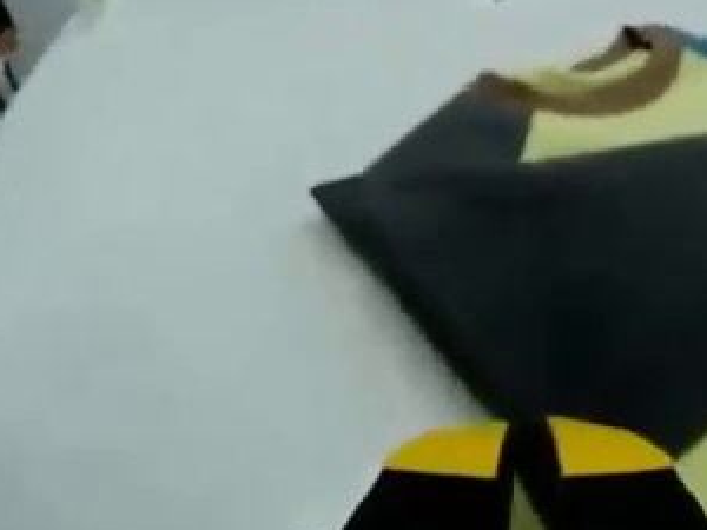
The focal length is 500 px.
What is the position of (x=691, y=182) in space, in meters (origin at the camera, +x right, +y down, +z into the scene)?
(0.135, -0.032, 0.168)

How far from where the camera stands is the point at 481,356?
0.485 feet

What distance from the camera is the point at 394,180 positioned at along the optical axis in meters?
0.198

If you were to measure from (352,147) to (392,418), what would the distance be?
0.143m

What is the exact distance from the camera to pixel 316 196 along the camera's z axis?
0.690 ft

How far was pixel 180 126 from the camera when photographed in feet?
1.008

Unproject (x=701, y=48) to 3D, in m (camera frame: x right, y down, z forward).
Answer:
(0.211, -0.137, 0.238)

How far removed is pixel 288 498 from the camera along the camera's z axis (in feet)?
0.473

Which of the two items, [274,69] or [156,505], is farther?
[274,69]

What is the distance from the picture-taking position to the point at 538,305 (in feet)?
0.485

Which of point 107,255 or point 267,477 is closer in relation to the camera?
point 267,477

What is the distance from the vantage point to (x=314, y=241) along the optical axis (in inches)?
8.33

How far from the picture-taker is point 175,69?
379 mm

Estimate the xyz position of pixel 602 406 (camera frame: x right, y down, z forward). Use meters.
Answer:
(0.068, 0.042, 0.127)

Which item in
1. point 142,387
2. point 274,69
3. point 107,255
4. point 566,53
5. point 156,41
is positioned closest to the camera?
point 142,387

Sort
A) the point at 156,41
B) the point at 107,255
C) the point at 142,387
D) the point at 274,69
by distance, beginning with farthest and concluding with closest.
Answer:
the point at 156,41, the point at 274,69, the point at 107,255, the point at 142,387

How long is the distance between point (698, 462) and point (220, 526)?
0.145 metres

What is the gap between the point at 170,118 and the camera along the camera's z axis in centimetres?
31.8

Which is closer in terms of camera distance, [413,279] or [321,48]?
[413,279]

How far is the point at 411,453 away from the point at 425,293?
7.4cm

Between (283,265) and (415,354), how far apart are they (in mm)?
70

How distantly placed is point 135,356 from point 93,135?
8.70 inches
